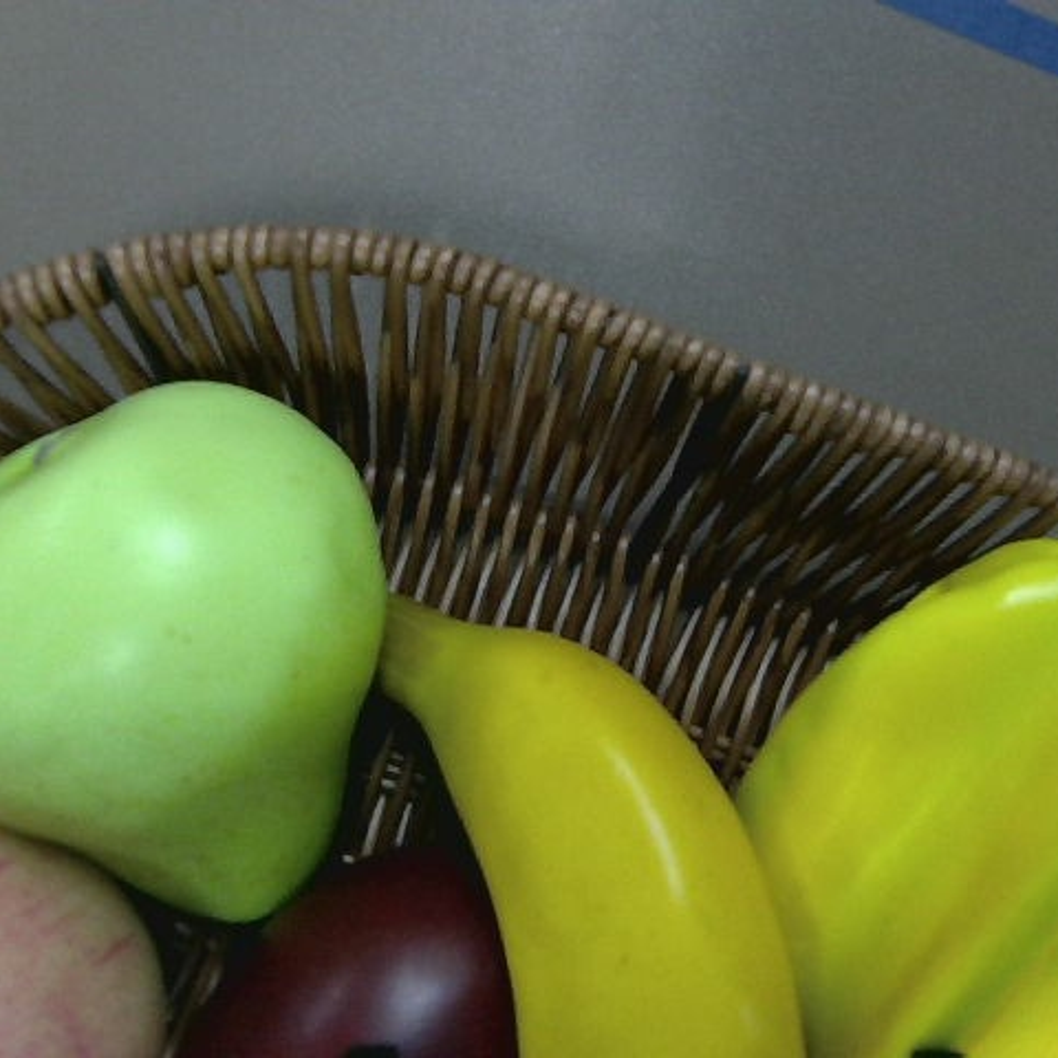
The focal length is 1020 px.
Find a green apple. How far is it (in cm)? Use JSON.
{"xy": [117, 640], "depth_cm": 13.0}
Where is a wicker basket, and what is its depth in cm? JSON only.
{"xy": [585, 472], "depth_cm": 19.0}
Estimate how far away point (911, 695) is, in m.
0.150
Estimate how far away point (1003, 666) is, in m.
0.148
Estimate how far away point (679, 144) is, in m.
0.204
